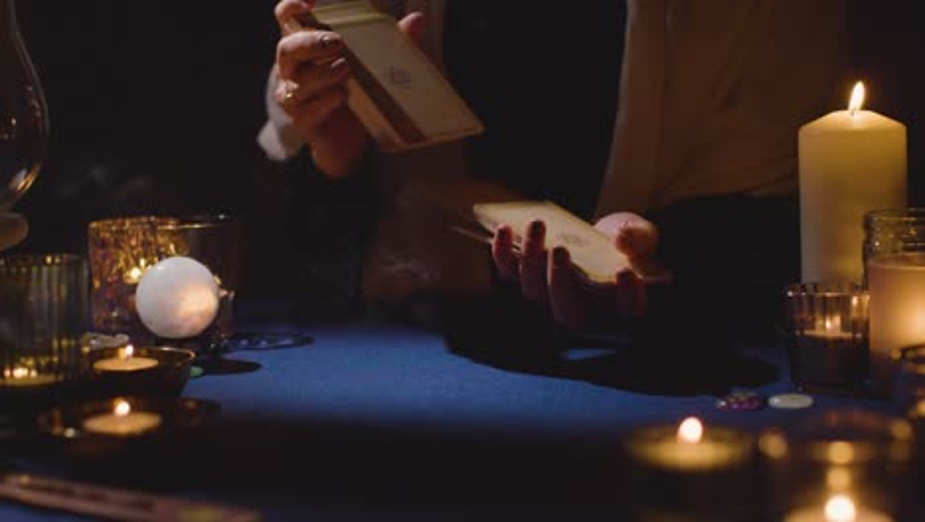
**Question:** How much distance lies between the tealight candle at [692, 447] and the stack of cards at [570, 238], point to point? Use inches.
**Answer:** 15.4 inches

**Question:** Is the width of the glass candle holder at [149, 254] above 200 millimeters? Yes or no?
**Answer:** no

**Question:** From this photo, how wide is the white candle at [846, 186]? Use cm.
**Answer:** 6.8 centimeters

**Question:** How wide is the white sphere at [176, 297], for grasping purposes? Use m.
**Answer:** 0.054 meters

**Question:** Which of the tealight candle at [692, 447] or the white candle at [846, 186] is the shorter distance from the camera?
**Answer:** the tealight candle

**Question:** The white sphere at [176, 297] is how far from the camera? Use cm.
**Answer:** 131.4 centimeters

